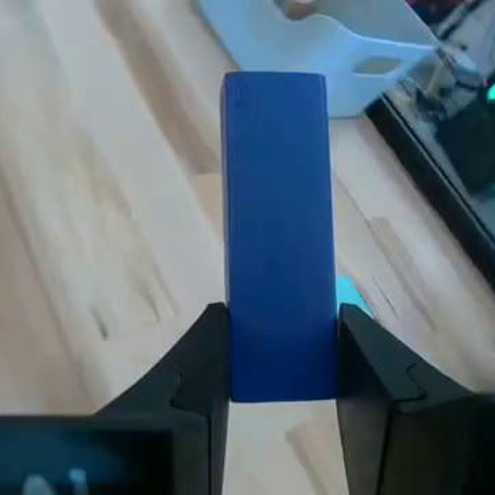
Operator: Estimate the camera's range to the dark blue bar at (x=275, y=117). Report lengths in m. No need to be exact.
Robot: Roughly 0.10 m.
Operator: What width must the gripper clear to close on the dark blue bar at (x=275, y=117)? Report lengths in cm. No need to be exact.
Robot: Around 2 cm, I'd say.
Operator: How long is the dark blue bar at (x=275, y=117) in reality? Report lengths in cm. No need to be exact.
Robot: That's around 7 cm.
